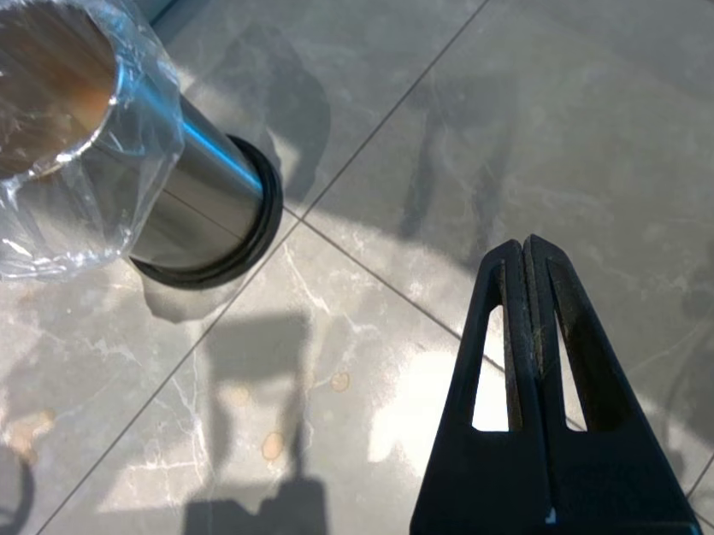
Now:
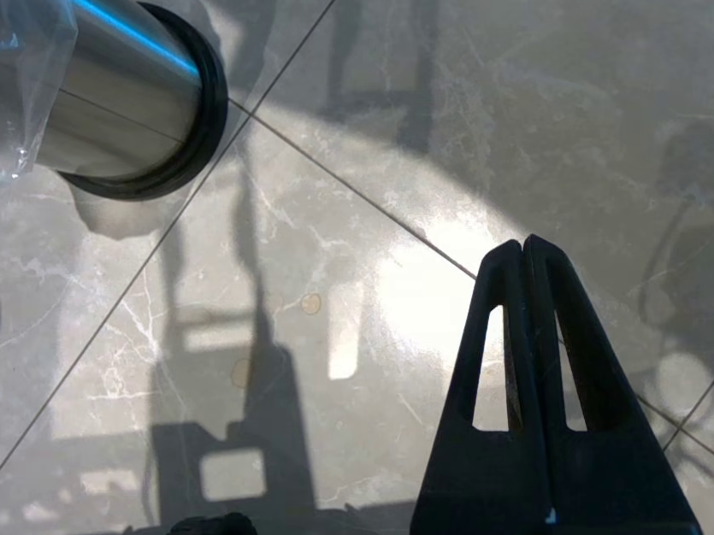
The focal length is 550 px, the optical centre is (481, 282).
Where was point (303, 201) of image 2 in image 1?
[339, 291]
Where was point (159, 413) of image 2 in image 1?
[192, 484]
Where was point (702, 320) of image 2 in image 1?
[696, 399]
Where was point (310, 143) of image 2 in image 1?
[349, 242]
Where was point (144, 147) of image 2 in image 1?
[211, 242]
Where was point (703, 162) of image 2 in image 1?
[687, 259]
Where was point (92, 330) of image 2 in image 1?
[142, 403]
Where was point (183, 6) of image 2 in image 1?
[254, 136]
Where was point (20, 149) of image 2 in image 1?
[127, 231]
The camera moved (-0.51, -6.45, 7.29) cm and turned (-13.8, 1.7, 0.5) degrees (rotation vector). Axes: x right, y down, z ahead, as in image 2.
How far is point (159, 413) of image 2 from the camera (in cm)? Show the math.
Match in image 1: (192, 484)
Lens distortion: small
Without the rotation = (192, 484) rotated by (13.8, -1.7, -0.5) degrees = (189, 348)
Disparity in y = 348 - 413 = -65 px
Pixels from centre = 348 - 282 = 66 px
Depth = (focal length · move down - pixels from centre · move ahead) / disparity = (550 · (-6.45) - 66 · 7.29) / (-65) = (-3547.5 - 481.14) / (-65) = -4028.64 / (-65) = 62.0 cm
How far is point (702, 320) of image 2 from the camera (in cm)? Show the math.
Match in image 1: (696, 399)
Lens distortion: small
Without the rotation = (696, 399) rotated by (13.8, -1.7, -0.5) degrees = (673, 263)
Disparity in y = 263 - 320 = -57 px
Pixels from centre = 263 - 282 = -19 px
Depth = (focal length · move down - pixels from centre · move ahead) / disparity = (550 · (-6.45) - (-19) · 7.29) / (-57) = (-3547.5 - (-138.51)) / (-57) = -3408.99 / (-57) = 59.8 cm
